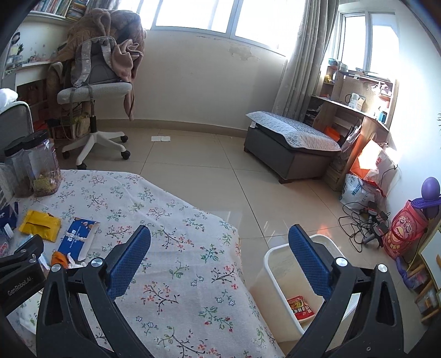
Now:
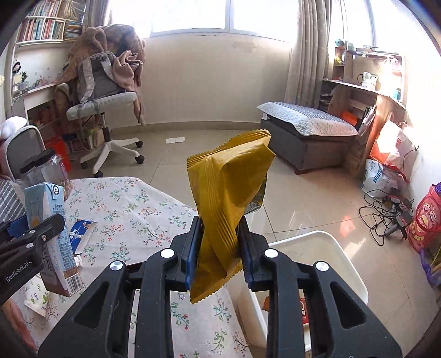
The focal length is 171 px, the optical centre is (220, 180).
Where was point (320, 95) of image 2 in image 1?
[307, 110]
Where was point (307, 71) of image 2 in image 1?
[298, 86]
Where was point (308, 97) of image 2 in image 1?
[295, 111]
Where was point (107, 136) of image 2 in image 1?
[93, 126]
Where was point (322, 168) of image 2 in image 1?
[303, 179]
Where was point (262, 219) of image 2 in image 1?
[252, 223]
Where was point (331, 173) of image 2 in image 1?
[312, 184]
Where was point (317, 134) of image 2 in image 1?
[305, 147]
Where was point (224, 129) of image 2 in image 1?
[209, 133]
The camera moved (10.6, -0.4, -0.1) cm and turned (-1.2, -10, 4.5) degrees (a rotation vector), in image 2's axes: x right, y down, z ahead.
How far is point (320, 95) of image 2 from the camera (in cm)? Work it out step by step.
In image 1: (307, 110)
Lens distortion: too large to triangulate
Estimated depth ≈ 135.3 cm
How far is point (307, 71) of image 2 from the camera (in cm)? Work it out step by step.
In image 1: (298, 86)
Lens distortion: too large to triangulate
Estimated depth ≈ 119.0 cm
